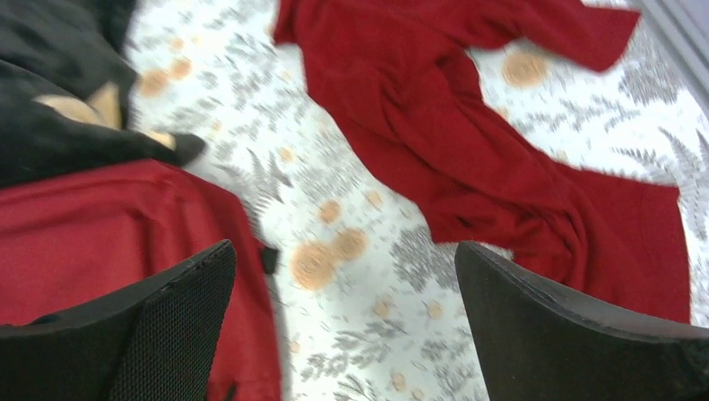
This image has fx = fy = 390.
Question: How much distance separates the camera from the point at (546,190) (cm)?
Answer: That's 31.5 cm.

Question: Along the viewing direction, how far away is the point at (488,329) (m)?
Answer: Approximately 0.119 m.

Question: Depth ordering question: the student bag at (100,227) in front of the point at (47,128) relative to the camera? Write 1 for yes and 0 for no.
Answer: 1

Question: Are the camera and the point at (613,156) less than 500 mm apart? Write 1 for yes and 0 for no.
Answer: 1

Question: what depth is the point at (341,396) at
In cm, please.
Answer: I'd say 34.2 cm.

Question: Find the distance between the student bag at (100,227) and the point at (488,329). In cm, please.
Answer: About 29.6 cm apart.

